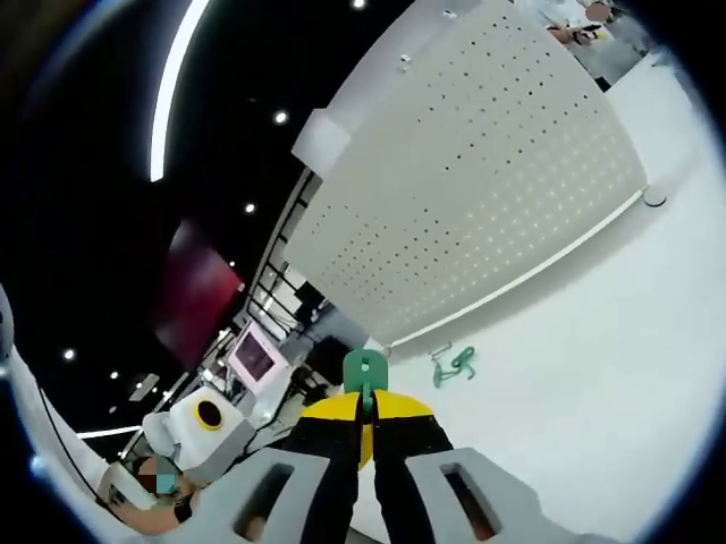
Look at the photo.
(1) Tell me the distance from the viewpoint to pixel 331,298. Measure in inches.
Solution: 23.6 in
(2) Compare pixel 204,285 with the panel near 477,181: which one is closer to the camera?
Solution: The panel near 477,181
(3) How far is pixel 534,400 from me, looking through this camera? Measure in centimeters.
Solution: 18.8 cm
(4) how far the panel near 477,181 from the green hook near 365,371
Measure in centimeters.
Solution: 31.0 cm
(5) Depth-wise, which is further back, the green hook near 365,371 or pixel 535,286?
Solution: Pixel 535,286
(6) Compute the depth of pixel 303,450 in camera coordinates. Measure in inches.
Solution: 2.2 in
